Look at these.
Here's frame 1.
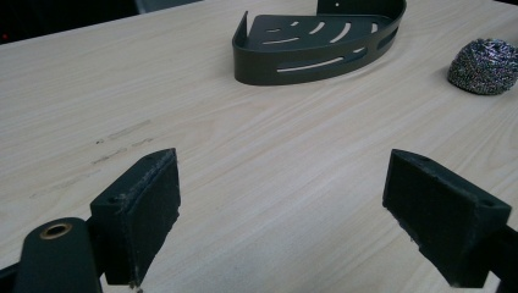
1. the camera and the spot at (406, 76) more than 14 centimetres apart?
Yes
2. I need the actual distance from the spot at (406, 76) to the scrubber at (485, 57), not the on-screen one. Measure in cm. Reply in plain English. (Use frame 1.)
Close to 7.1 centimetres.
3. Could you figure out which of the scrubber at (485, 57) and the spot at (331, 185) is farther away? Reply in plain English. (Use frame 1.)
The more distant is the scrubber at (485, 57).
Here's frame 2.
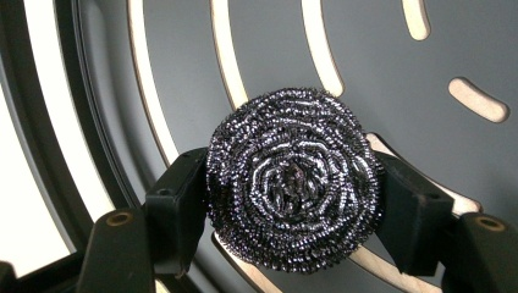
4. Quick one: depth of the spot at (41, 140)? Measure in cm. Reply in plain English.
Roughly 13.6 centimetres from the viewpoint.
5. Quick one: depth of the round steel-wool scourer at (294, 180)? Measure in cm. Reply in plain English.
Looks like 6.6 centimetres.
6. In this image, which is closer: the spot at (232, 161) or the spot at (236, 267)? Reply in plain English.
The spot at (232, 161) is the nearer one.
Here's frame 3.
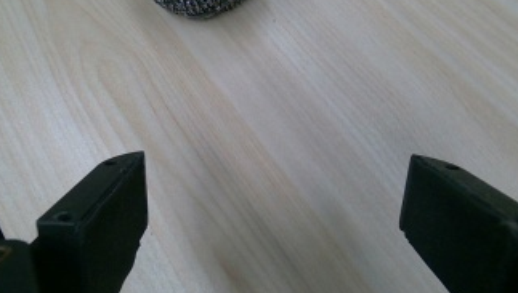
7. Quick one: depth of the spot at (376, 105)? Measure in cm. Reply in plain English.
14.4 centimetres from the camera.
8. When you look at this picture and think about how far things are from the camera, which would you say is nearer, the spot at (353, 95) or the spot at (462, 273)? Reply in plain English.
The spot at (462, 273) is closest.
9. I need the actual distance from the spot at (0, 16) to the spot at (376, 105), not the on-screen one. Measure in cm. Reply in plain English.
They're about 17.9 centimetres apart.
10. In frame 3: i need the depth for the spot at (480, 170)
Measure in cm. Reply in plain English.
Roughly 13.7 centimetres from the viewpoint.
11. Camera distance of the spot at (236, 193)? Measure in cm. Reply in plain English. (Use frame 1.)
Close to 19.9 centimetres.
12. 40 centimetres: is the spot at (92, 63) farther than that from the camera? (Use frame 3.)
No
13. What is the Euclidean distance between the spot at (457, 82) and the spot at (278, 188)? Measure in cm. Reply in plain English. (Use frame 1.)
Estimated: 23.8 centimetres.
